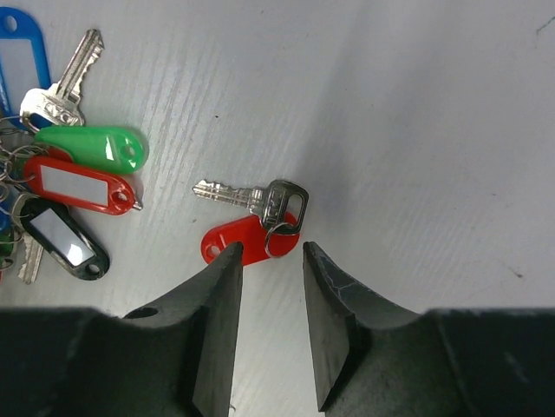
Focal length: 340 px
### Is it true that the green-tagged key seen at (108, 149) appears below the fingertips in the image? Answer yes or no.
No.

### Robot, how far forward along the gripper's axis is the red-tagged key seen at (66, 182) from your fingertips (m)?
0.024 meters.

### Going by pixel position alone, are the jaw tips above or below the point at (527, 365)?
Above.

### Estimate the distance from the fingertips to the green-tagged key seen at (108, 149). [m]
0.084 meters.

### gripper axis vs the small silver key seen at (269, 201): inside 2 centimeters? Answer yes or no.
Yes.

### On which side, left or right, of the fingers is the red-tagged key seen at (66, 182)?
Left.

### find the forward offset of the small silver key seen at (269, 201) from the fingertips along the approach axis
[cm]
2.0 centimeters.

